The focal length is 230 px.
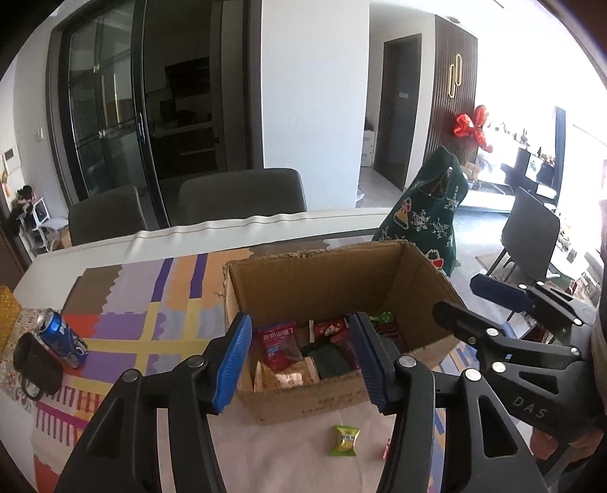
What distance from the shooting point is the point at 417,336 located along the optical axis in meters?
0.28

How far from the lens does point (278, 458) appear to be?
0.20m

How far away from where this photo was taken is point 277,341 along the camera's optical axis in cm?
30.4

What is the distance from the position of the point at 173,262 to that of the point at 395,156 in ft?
10.93

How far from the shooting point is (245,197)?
2.081 feet

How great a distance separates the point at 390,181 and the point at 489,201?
1.50 m

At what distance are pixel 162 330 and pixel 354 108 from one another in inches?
54.33

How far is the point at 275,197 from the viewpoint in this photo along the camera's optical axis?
2.135 feet

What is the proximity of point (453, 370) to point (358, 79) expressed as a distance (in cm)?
139.8

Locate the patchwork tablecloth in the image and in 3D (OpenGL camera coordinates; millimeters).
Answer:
[152, 303], at (-286, -89, -379)

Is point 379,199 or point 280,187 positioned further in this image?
point 379,199

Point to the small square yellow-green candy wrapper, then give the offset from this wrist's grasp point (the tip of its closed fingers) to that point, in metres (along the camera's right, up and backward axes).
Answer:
(344, 440), offset (0.052, -0.180, -0.078)

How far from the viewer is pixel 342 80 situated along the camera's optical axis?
1008 millimetres

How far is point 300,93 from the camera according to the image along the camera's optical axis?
102.9 centimetres

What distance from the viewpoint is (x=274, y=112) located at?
1.08 m

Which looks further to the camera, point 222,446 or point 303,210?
point 303,210

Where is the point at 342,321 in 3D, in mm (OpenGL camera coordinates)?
(64, -98, -347)

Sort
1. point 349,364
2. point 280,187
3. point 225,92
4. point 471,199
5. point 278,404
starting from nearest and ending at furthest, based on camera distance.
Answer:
point 278,404 → point 349,364 → point 280,187 → point 225,92 → point 471,199

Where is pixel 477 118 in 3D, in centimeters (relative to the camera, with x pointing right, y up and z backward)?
(199.4, 158.1, -170.1)

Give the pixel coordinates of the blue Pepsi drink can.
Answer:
(63,338)
